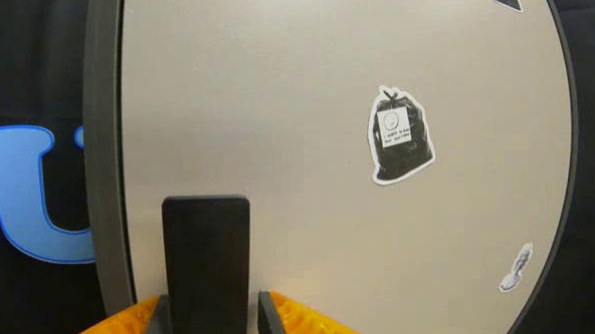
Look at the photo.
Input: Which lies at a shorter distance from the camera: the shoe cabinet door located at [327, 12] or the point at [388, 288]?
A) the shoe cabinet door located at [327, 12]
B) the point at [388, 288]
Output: A
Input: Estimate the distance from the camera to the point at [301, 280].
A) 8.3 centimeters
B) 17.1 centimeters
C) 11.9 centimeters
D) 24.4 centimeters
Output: B
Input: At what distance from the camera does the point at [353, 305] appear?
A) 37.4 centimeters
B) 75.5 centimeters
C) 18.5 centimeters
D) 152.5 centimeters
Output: C
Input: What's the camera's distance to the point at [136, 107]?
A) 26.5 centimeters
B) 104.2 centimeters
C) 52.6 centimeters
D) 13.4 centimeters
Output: D
